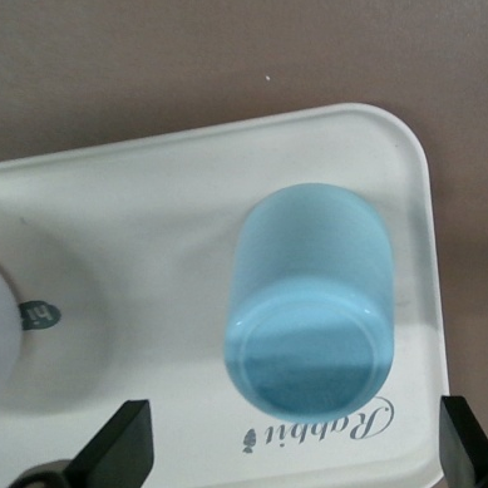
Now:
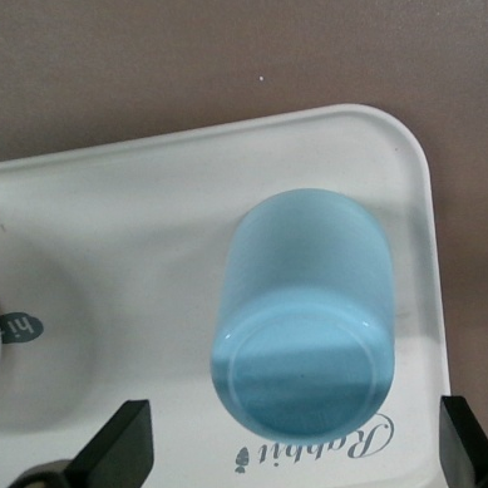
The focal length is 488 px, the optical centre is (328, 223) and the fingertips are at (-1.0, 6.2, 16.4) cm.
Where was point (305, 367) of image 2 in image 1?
[311, 351]
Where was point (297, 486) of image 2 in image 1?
[302, 465]
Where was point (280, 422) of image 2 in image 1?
[287, 401]
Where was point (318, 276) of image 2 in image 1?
[322, 267]
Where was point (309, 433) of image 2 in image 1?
[314, 412]
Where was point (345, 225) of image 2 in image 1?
[348, 218]
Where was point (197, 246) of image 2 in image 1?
[207, 237]
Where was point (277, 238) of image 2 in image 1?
[284, 231]
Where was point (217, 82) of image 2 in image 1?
[226, 81]
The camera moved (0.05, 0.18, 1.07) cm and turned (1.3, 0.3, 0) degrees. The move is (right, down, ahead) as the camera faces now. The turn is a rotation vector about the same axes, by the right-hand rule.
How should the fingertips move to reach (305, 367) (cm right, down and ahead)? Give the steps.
In image 1: (311, 351)
Lens distortion: small
Without the rotation = (311, 351) rotated by (-1.3, -0.3, 0) degrees = (308, 363)
Parallax in y = 363 − 367 = -4 px, too small to triangulate
Estimated depth ≈ 14.0 cm
Right of the camera = (x − centre x) × depth / focal length = (305 − 328) × 14.0 / 488 = -0.7 cm
Down from the camera = (y − centre y) × depth / focal length = (367 − 223) × 14.0 / 488 = 4.1 cm
From the fingertips = (right, down, depth) − fingertips = (-0.7, 4.1, 14.0) − (-1.0, 6.2, 16.4) = (0.3, -2.1, -2.4) cm
Between the fingers? no
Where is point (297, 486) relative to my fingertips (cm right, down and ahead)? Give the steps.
In image 1: (302, 465)
Lens distortion: small
Without the rotation = (302, 465) rotated by (-1.3, -0.3, 0) degrees = (299, 479)
Parallax in y = 479 − 486 = -7 px, too small to triangulate
Estimated depth ≈ 26.3 cm
Right of the camera = (x − centre x) × depth / focal length = (297 − 328) × 26.3 / 488 = -1.7 cm
Down from the camera = (y − centre y) × depth / focal length = (486 − 223) × 26.3 / 488 = 14.2 cm
From the fingertips = (right, down, depth) − fingertips = (-1.7, 14.2, 26.3) − (-1.0, 6.2, 16.4) = (-0.7, 8.0, 9.9) cm
Between the fingers? no
